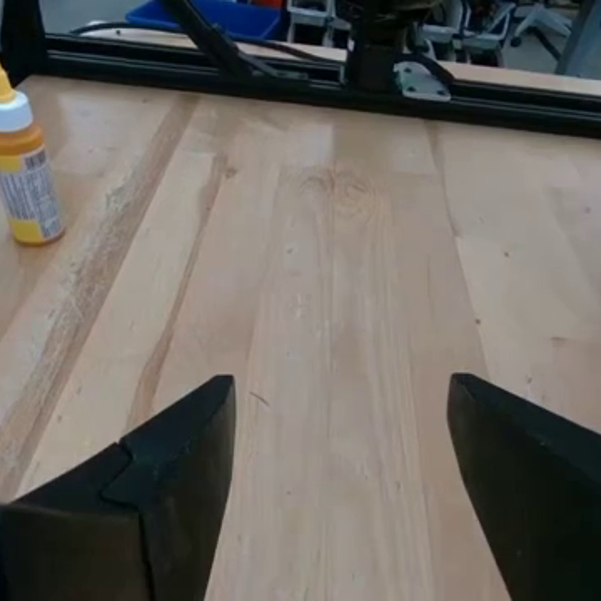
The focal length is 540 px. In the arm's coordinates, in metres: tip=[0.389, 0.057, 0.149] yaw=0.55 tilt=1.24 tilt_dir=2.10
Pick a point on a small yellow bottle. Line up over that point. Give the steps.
Small yellow bottle: pixel (19, 159)
Where the gripper would land: below the image
Error right in the image ~ -0.169 m
Error up in the image ~ 0.231 m
Image right, in the arm's axes = (cos(yaw), sin(yaw)) = (cos(0.55), sin(0.55)) = (0.853, 0.523)
Image up, in the arm's axes = (-sin(yaw), cos(yaw)) = (-0.523, 0.853)
Move = error right * image right + error up * image up = -0.169 * (0.853, 0.523) + 0.231 * (-0.523, 0.853) = (-0.265, 0.109) m
Goal = tip + move = (0.389, 0.057) + (-0.265, 0.109) = (0.124, 0.166) m
Distance to move = sqrt((-0.265)**2 + 0.109**2) = 0.287 m
Lined up already (within 0.02 m)? 0.287 >= 0.02, so no
